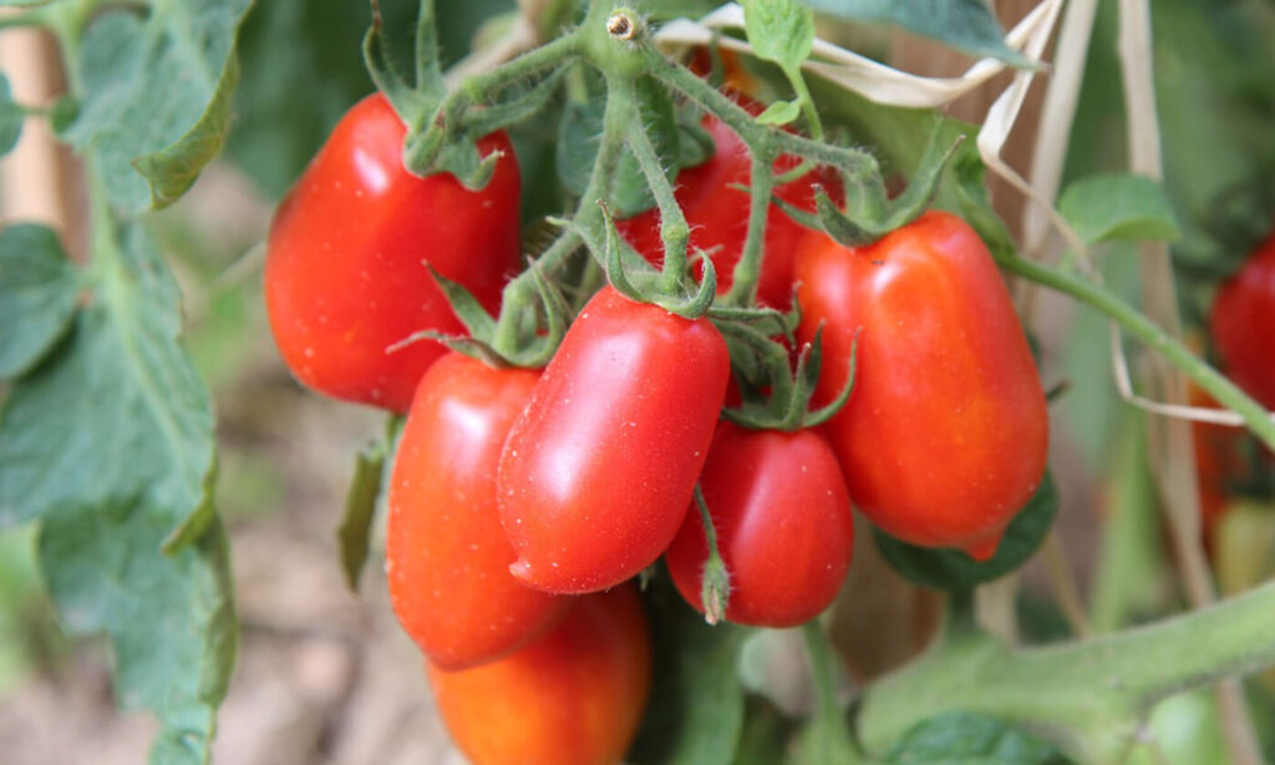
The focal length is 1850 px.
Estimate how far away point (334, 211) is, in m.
0.379
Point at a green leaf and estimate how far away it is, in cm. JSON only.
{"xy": [968, 566], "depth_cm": 43.7}
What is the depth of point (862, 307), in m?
0.356
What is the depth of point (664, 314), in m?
0.330
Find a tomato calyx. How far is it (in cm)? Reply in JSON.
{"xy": [878, 201], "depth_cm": 35.8}
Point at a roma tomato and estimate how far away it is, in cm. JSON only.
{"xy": [926, 383], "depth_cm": 35.4}
